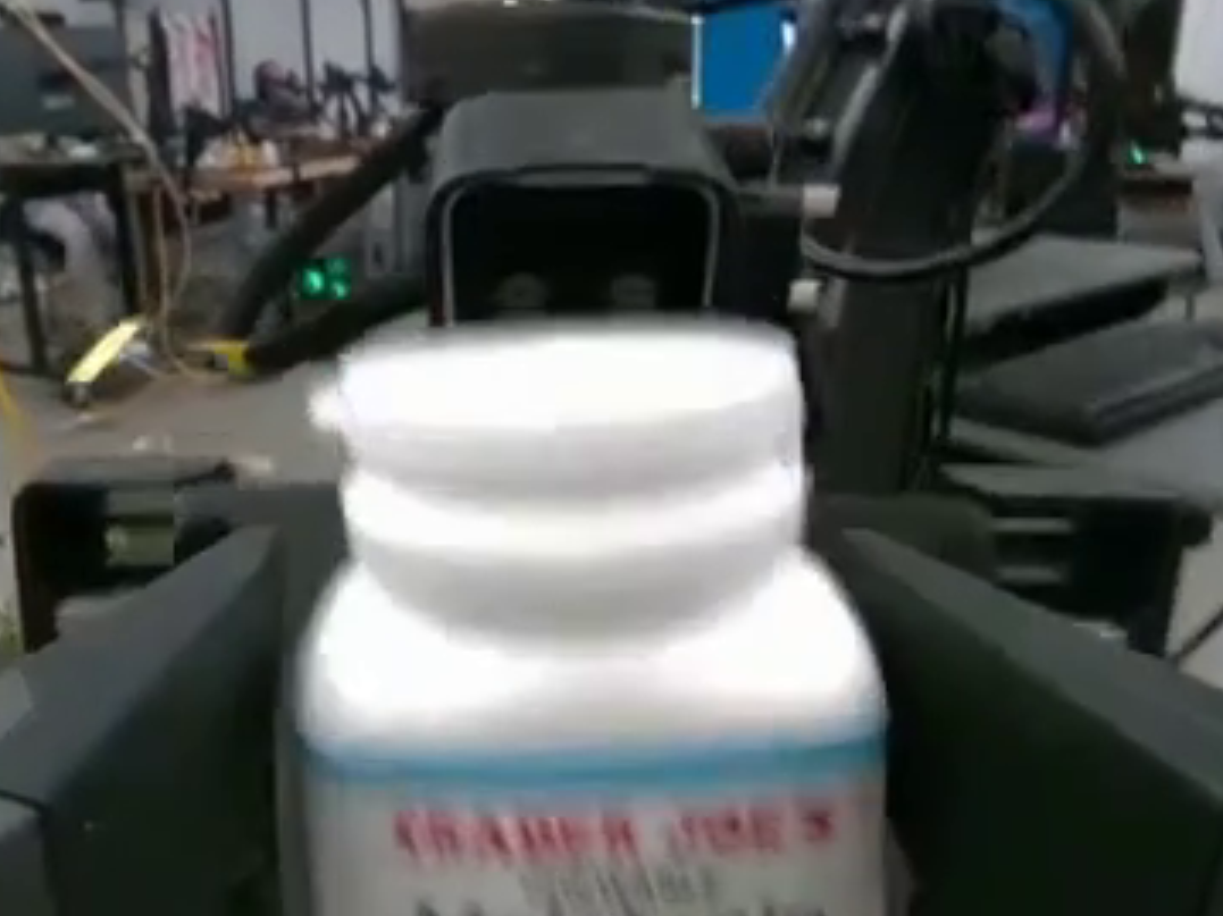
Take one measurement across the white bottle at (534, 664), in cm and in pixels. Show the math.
True size ≈ 4.5 cm
Edge pixels: (304, 664), (873, 664)
Apparent size = 873 − 304 = 569 px
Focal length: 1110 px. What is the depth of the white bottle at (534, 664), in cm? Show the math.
Distance = focal length × true size ÷ apparent size = 1110 × 4.5 ÷ 569 = 8.8 cm
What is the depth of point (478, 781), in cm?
8.3
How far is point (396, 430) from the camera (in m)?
0.086
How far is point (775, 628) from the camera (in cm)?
8.4
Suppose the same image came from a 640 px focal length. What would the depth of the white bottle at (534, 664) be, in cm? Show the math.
Distance = focal length × true size ÷ apparent size = 640 × 4.5 ÷ 569 = 5.1 cm
